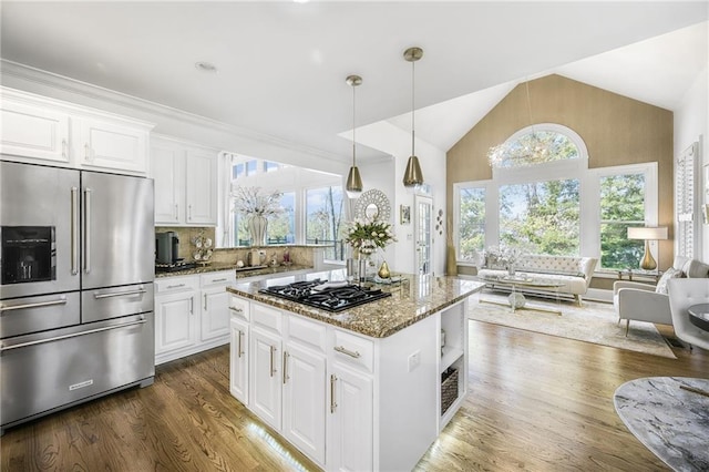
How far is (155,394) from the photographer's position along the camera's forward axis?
8.39 feet

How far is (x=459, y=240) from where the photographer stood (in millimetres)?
7664

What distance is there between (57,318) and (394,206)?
4447mm

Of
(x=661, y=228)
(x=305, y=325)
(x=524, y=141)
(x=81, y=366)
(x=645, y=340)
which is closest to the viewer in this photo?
(x=305, y=325)

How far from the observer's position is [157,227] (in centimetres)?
364

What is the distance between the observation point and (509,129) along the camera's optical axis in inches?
271

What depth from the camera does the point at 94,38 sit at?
2.12 metres

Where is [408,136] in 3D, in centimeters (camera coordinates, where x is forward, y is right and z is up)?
(570, 101, 186)

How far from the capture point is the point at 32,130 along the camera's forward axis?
213 cm

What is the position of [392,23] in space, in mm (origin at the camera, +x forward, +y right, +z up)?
(2008, 253, 1403)

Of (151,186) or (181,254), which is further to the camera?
(181,254)

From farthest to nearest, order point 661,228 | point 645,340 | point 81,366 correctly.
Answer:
point 661,228, point 645,340, point 81,366

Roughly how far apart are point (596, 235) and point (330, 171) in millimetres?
5338

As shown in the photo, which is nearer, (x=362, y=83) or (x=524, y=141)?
(x=362, y=83)

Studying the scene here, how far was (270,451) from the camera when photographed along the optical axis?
1.91 meters

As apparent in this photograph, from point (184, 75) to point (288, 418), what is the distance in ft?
9.32

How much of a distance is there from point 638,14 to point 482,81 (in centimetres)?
107

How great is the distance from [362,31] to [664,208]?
6.32 m

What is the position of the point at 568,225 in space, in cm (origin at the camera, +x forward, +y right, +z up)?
(628, 443, 22)

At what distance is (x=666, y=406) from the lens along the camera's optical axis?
236cm

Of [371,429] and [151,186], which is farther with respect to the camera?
[151,186]

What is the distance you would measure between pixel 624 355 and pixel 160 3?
16.8 feet

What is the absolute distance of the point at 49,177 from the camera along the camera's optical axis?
7.13 ft
